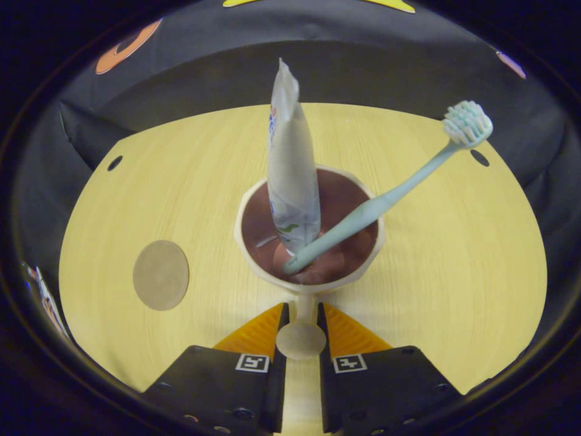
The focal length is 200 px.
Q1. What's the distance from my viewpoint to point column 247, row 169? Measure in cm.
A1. Roughly 23.7 centimeters from the viewpoint.

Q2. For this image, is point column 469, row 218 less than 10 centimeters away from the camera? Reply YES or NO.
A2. NO

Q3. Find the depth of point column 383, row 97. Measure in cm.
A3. 29.4 centimeters.

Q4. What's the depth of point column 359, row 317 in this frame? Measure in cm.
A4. Estimated at 14.6 centimeters.

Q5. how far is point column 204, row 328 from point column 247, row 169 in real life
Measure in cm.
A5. The distance is about 21.5 centimeters.

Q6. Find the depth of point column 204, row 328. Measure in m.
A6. The depth is 0.149 meters.

